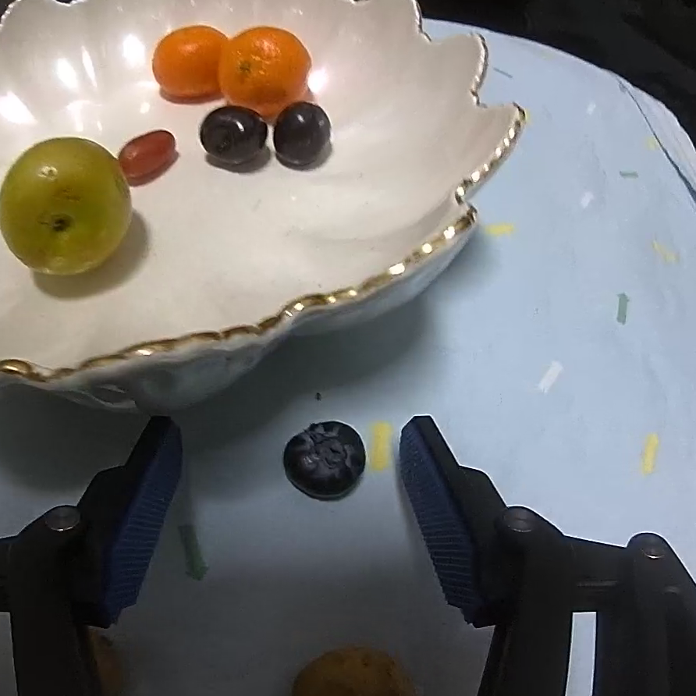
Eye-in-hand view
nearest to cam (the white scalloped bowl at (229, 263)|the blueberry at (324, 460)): blueberry
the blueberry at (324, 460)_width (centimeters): 2.2
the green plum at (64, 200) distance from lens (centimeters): 13.7
